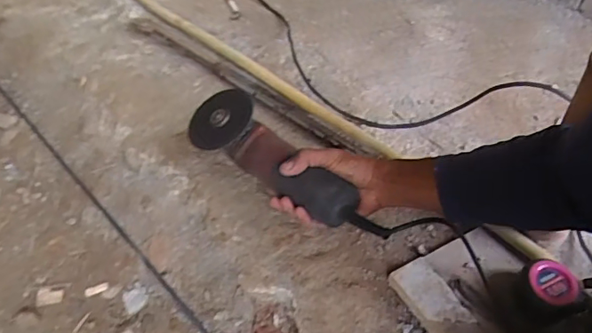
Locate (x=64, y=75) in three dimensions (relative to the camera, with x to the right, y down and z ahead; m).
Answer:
(-0.392, -0.156, 0.948)

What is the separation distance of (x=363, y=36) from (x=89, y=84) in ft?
1.624

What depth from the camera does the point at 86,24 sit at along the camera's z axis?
1.048 m

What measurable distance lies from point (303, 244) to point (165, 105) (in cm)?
34.9

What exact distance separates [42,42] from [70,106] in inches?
7.56

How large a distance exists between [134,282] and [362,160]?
0.358m

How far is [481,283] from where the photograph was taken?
23.77 inches

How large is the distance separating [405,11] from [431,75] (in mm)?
218

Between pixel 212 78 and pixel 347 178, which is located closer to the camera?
pixel 347 178

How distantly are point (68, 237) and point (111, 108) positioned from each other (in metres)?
0.211

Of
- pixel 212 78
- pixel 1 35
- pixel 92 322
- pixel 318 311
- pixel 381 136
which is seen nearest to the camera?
pixel 318 311

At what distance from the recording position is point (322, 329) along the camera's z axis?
0.593m

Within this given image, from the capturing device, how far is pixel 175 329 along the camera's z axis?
0.685 m

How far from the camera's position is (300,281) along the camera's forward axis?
0.630 meters

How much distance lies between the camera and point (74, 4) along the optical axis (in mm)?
1073

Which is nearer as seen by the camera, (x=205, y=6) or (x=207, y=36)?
(x=207, y=36)

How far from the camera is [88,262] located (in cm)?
76.0

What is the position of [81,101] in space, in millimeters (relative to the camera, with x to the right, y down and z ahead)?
(-349, -106, 906)

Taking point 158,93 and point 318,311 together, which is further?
point 158,93

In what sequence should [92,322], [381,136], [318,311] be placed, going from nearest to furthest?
[318,311], [92,322], [381,136]

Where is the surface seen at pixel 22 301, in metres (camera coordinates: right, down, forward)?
(-0.367, 0.185, 0.744)

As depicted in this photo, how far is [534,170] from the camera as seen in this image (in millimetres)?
446

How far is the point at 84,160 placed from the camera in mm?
851
